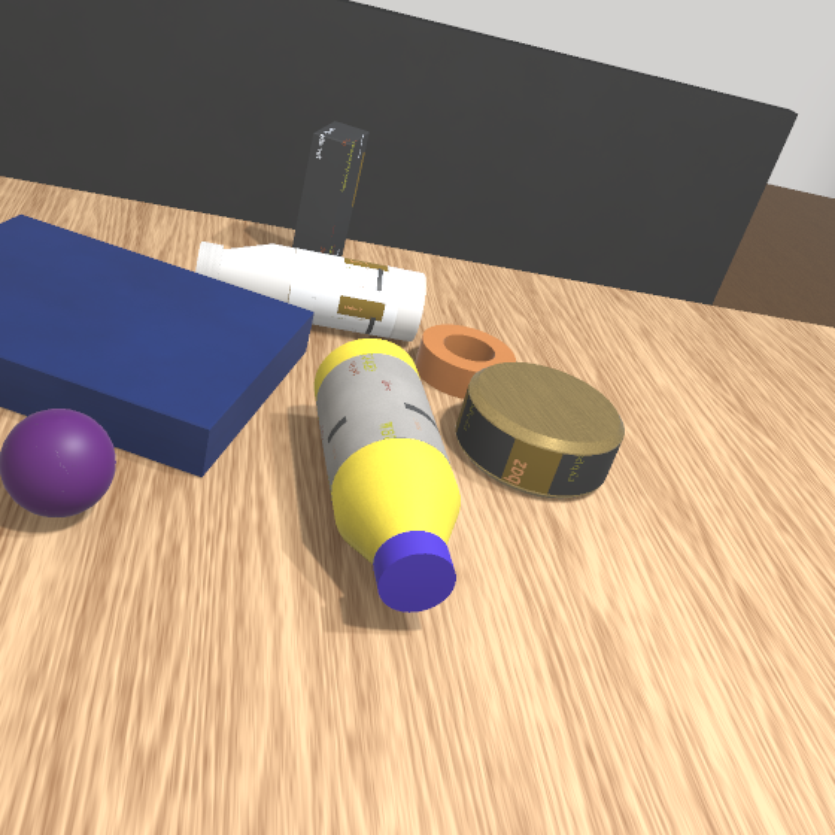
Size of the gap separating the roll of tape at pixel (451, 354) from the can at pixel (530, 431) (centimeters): 1.0
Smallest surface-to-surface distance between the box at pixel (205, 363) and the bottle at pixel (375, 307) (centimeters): 0.5
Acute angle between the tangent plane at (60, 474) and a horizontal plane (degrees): 66
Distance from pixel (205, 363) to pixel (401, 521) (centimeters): 14.6
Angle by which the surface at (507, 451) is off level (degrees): 90
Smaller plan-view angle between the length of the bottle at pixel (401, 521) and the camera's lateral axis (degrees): 79
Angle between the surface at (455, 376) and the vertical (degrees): 1
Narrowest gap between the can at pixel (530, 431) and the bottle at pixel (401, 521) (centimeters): 2.7
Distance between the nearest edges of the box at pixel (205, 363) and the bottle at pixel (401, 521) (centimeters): 2.4
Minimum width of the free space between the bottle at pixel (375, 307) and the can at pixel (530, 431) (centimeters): 6.6
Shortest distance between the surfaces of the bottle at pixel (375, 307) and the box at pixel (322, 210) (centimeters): 4.1
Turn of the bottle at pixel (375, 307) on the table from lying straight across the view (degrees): 5
